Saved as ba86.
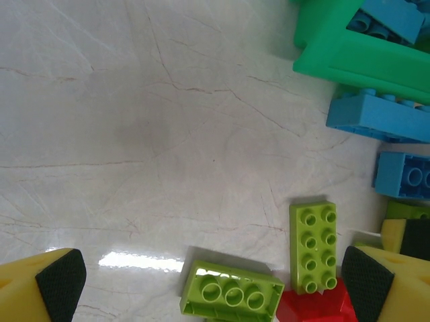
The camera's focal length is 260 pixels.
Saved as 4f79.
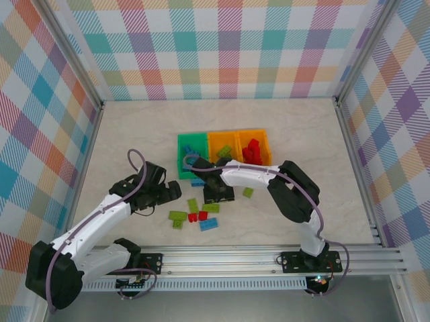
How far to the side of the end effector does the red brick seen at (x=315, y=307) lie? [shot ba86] Right 6.9 centimeters
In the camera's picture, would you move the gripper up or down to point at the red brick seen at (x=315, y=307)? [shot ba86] Down
